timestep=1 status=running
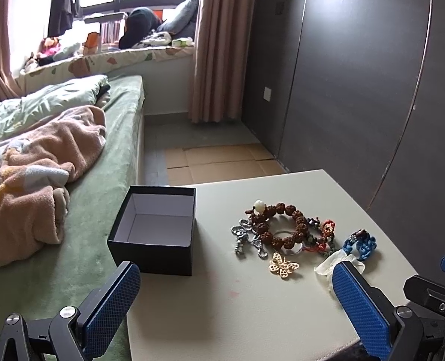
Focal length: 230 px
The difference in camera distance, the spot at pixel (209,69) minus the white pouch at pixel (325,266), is 124.8 centimetres.
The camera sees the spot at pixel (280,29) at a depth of 116.3 centimetres.
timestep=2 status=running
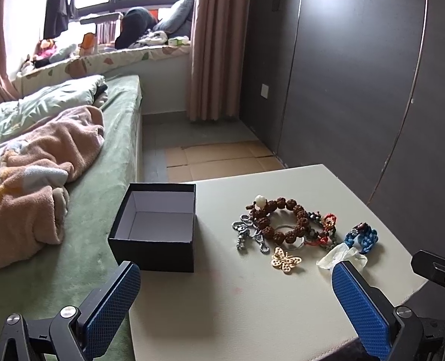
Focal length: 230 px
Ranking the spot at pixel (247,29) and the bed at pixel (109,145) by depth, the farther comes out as the spot at pixel (247,29).
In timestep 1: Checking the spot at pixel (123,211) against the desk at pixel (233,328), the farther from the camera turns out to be the spot at pixel (123,211).
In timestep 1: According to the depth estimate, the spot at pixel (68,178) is 40.0 centimetres from the camera.
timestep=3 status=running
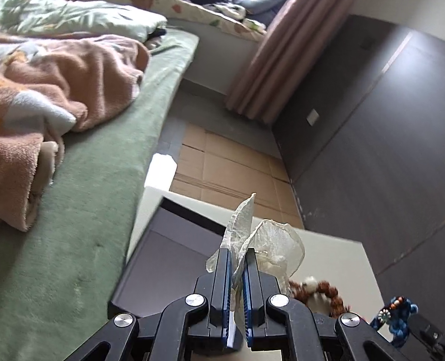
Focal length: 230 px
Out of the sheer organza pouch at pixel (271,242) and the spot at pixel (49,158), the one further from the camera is the spot at pixel (49,158).
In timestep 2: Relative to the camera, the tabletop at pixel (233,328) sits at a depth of 21.6 centimetres.
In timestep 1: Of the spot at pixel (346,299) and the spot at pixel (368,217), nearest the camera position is the spot at pixel (346,299).
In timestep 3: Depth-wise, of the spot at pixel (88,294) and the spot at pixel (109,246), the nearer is the spot at pixel (88,294).
